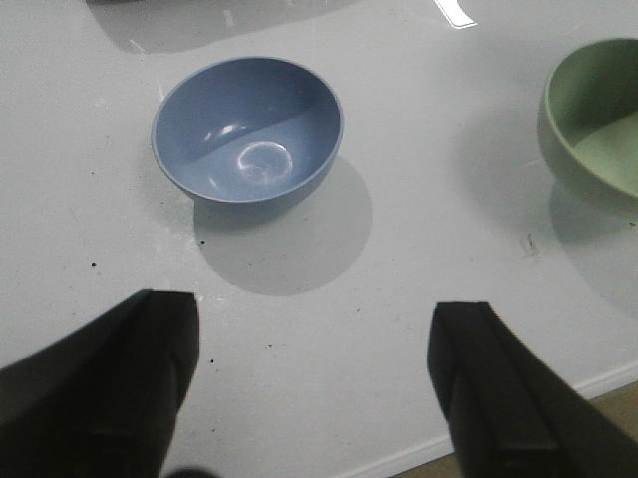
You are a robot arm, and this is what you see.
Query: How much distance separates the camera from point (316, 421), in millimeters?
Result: Point (316, 421) sits about 296 mm away.
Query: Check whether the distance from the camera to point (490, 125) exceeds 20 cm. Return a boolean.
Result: True
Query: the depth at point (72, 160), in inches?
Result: About 16.2 in.
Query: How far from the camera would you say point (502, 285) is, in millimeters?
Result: Estimated at 333 mm.
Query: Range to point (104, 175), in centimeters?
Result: I'd estimate 40.1 cm.
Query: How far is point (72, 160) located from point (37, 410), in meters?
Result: It's about 0.388 m.
